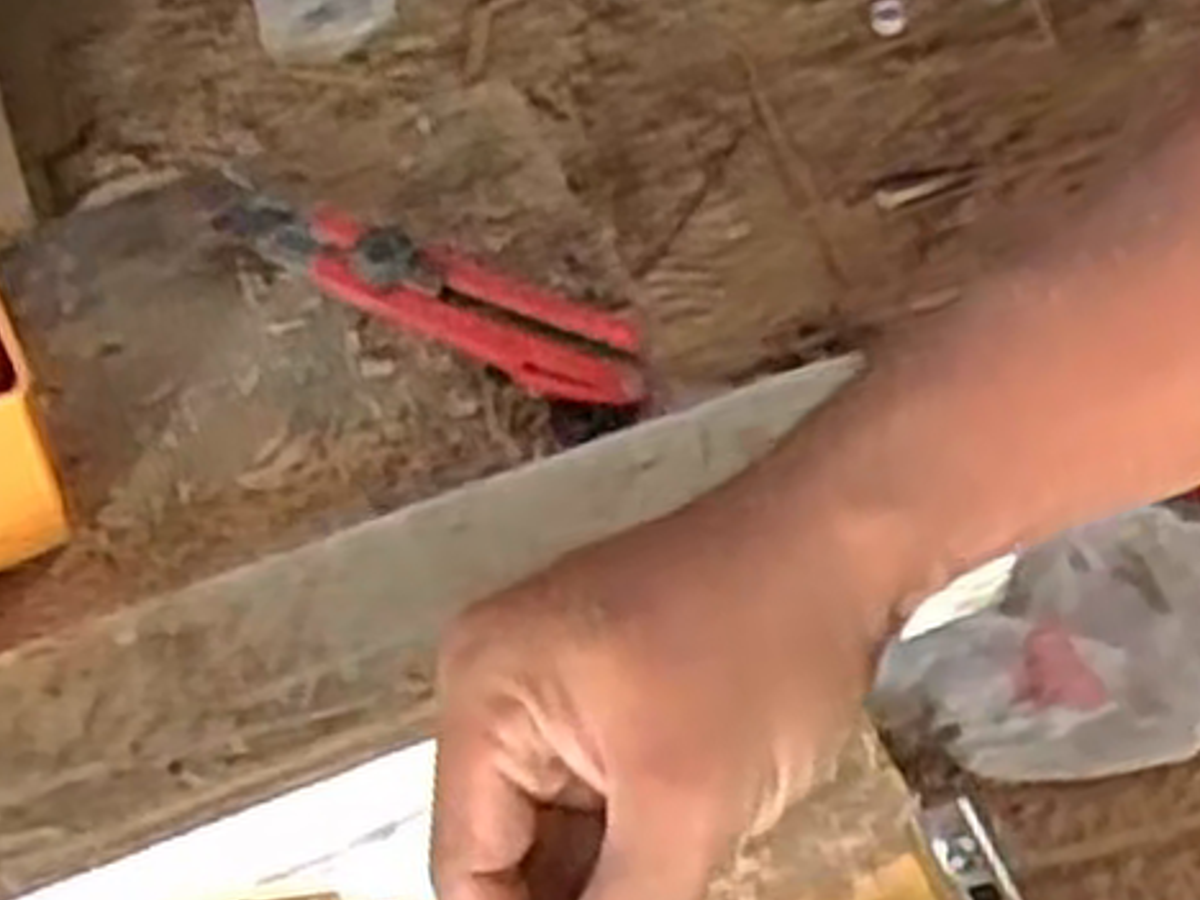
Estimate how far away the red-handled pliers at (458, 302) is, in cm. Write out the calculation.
Edge pixels: (215, 216), (651, 381)
Real size across the view ≈ 15.7 cm
Size in pixels = √((651 − 215)² + (381 − 216)²) = 466 px
Focal length ≈ 1940 px
Distance = focal length × real size ÷ size in pixels = 1940 × 15.7 ÷ 466 = 65.4 cm
